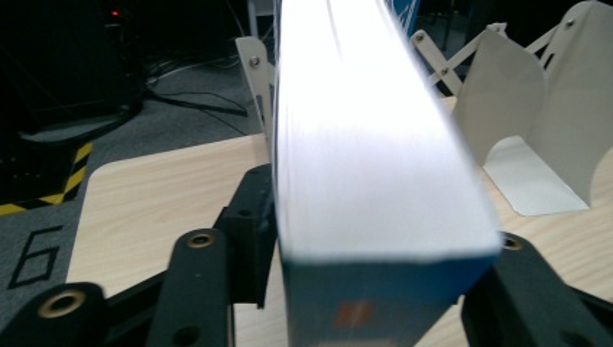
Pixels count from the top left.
[INFO] the spot at pixel (545, 161) camera distance: 0.395 m
[INFO] closer to camera (the spot at pixel (64, 190) vs the spot at pixel (175, 207)): the spot at pixel (175, 207)
[INFO] farther from viewpoint the spot at pixel (566, 260) vs the spot at pixel (75, 65): the spot at pixel (75, 65)
